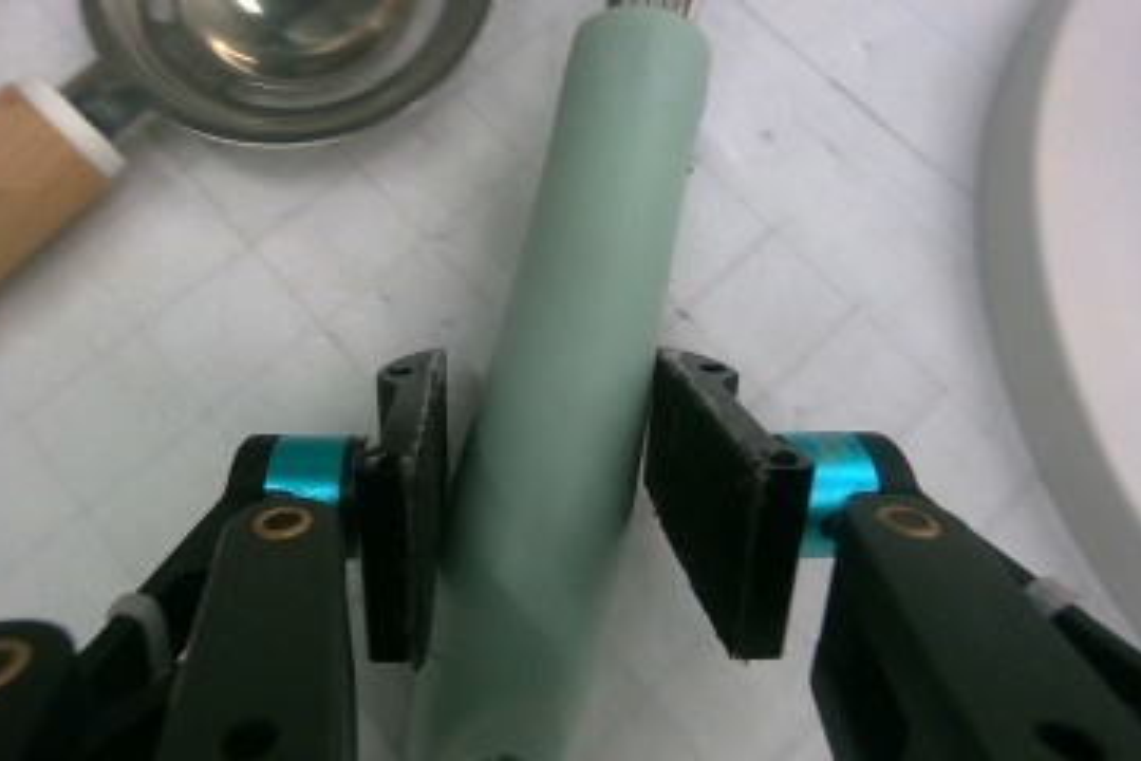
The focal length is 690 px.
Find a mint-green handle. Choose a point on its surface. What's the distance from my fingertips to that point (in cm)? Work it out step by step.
Where the fingertips would meet: at (533, 419), depth ≈ 11.2 cm
Mint-green handle: at (546, 480), depth ≈ 7.8 cm
Forward = object depth - fingertip depth = 7.8 - 11.2 = -3.4 cm
Right of the fingertips ≈ -0.1 cm
Down from the fingertips ≈ 0.5 cm
Total distance = √(forward² + right² + down²) = √((-3.4)² + (-0.1)² + 0.5²) = 3.4 cm
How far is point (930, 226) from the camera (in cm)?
12.2
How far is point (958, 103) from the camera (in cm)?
12.9
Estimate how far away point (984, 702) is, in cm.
4.4
